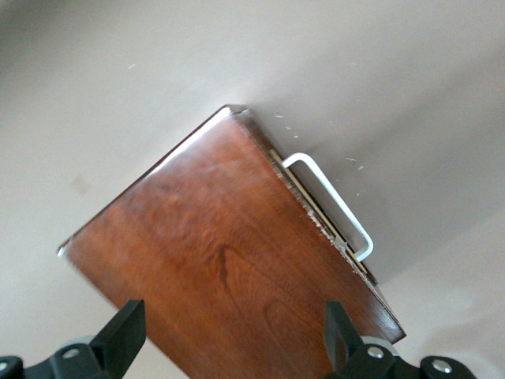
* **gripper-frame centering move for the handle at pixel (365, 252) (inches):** right: 6.7, down: 1.9
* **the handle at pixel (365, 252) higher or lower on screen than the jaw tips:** higher
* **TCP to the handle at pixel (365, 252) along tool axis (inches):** 10.8
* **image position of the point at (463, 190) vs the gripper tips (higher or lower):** higher
